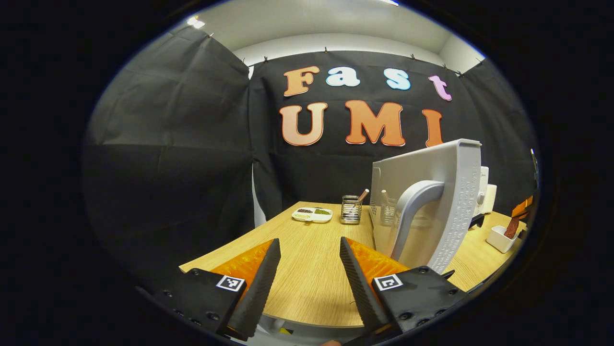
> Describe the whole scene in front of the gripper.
A gripper with two dark and orange fingers points at a light wooden table. On the table are a white dish with sections, a holder with something standing in it, and a large pale panel with a curved support. Black cloth hangs behind, with colourful letters on it.
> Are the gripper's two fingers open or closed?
Open, with a gap between
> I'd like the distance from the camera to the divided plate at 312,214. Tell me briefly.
Somewhere near 633 millimetres.
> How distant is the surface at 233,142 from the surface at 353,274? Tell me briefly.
I get 929 millimetres.
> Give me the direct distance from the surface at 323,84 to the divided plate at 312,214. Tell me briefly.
Around 923 millimetres.
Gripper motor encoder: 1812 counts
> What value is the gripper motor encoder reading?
The gripper motor encoder reads 1812 counts.
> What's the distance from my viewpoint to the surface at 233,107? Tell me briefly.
Close to 823 millimetres.
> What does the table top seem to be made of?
It seems to be made of light wood or a wood-look board.
